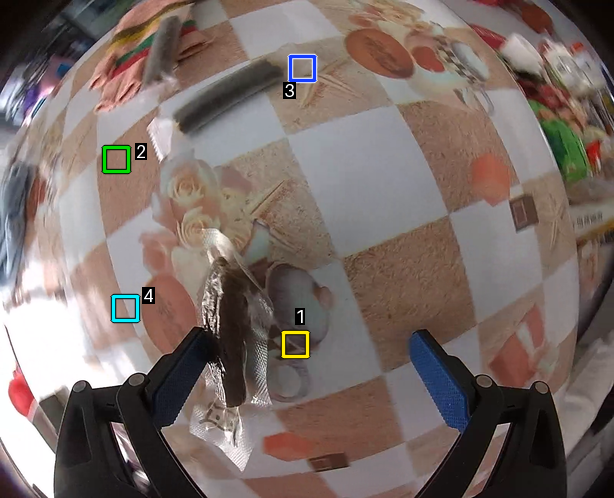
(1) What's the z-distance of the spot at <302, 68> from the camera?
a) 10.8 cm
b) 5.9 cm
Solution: a
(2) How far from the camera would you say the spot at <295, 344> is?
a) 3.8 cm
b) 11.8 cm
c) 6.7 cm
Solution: b
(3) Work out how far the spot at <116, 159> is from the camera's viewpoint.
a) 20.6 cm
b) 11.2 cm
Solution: b
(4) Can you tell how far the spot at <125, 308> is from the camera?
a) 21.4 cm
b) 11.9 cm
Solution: b
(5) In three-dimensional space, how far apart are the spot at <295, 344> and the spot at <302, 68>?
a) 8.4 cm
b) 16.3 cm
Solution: b
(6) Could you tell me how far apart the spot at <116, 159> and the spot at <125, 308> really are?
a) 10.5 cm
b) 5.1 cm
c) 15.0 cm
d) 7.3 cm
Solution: a
